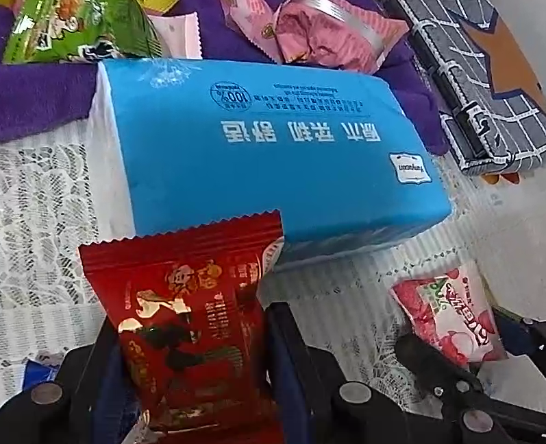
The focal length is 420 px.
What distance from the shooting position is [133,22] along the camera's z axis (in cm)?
14.5

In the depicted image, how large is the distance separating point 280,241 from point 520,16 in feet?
2.168

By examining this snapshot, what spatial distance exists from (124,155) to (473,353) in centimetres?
20.2

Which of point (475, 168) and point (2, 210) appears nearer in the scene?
point (2, 210)

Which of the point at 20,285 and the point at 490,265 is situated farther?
the point at 490,265

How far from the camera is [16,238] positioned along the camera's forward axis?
0.496 feet

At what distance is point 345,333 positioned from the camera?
203 mm

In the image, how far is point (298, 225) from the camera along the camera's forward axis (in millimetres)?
146

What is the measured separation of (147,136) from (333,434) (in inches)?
4.17

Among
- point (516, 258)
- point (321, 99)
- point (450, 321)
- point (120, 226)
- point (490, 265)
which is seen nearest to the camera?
point (120, 226)

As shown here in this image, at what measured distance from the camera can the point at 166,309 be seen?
0.097m

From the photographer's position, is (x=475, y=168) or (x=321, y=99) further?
(x=475, y=168)

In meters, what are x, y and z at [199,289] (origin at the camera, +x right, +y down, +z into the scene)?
(-0.018, 0.017, 0.102)

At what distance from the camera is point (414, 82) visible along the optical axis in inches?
11.08

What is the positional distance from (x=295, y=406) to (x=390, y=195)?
0.115m

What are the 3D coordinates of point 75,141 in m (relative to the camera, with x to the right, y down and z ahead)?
(-0.094, -0.039, 0.183)

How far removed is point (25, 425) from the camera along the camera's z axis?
0.195 ft

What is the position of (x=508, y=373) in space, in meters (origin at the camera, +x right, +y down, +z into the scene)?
(0.163, 0.101, 0.240)

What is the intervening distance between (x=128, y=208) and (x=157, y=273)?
3.1 centimetres

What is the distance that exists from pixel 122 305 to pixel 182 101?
0.080 m

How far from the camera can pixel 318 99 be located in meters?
0.178

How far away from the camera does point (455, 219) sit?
286 millimetres

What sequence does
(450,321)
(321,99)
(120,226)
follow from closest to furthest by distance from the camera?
(120,226)
(321,99)
(450,321)
